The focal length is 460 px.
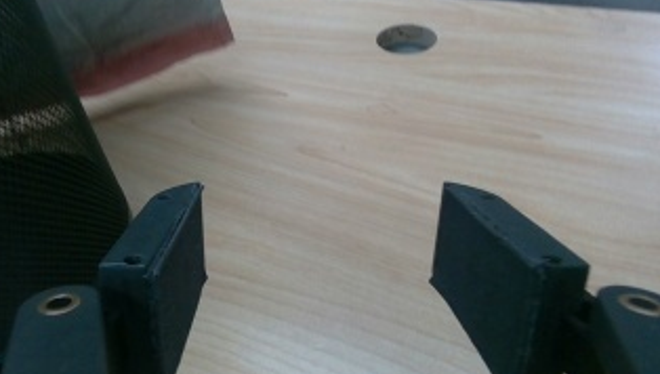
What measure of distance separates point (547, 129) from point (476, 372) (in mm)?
174

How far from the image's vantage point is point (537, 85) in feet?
1.114

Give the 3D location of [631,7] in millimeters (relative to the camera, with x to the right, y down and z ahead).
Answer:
(946, -568, 1542)

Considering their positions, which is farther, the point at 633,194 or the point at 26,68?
the point at 633,194

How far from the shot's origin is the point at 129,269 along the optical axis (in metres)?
0.067

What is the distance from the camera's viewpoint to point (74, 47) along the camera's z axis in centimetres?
30.2

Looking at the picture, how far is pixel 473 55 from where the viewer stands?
0.372 metres

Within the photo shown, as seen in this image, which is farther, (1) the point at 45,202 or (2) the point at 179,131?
(2) the point at 179,131

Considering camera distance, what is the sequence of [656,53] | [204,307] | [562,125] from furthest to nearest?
[656,53], [562,125], [204,307]

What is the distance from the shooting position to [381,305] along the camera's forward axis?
0.745 ft

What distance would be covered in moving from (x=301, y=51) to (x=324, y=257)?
0.216 meters

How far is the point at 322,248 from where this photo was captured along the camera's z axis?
0.252 meters

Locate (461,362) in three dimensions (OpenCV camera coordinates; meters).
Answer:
(0.057, 0.077, 0.207)

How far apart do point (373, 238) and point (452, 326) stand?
2.42 inches

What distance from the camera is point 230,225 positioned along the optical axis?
26.7 cm

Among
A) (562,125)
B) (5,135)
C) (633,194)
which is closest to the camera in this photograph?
(5,135)

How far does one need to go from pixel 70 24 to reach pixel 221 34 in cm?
10.8

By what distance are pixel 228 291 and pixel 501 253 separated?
18.0 centimetres

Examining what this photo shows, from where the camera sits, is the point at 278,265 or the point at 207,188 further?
the point at 207,188

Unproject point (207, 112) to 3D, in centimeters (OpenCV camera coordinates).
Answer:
(-9.5, -5.8, 34.5)

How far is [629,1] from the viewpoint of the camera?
157.1 centimetres

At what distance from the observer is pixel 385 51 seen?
386mm

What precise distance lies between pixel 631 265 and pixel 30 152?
0.943 feet
